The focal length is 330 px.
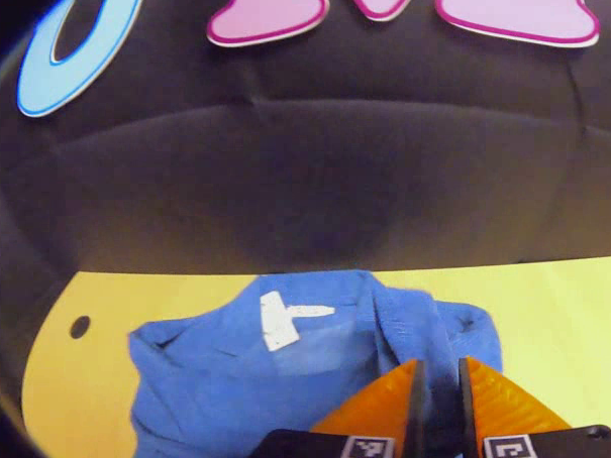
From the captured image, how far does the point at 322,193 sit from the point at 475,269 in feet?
0.694

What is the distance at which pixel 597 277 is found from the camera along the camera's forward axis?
0.289 metres

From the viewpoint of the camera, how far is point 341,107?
0.269 m

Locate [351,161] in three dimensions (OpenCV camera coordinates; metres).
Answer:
(0.041, -0.071, 0.297)

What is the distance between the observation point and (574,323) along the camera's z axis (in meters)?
0.249

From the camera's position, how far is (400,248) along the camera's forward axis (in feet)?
1.147

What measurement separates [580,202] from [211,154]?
0.421m

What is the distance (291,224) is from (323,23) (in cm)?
23.6

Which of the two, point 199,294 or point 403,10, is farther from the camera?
point 199,294

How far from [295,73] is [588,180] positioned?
0.333 m

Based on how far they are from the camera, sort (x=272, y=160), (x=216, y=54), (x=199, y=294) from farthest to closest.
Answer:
(x=199, y=294) → (x=272, y=160) → (x=216, y=54)

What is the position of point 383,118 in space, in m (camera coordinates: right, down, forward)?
(0.061, -0.111, 0.266)

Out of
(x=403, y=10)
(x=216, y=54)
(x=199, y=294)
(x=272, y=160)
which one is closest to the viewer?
(x=403, y=10)

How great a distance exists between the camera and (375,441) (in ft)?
0.242

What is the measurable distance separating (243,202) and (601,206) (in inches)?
16.80

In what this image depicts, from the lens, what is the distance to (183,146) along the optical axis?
0.338 m

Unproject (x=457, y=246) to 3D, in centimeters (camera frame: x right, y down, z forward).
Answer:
(17.1, 2.2, 33.4)

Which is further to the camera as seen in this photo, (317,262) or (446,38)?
(317,262)

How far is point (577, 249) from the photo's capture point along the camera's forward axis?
30.9 centimetres

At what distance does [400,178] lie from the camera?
296mm

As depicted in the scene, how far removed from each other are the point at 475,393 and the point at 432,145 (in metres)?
0.243

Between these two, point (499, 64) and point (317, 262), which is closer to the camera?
point (499, 64)

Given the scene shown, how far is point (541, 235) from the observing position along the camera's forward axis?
306 millimetres
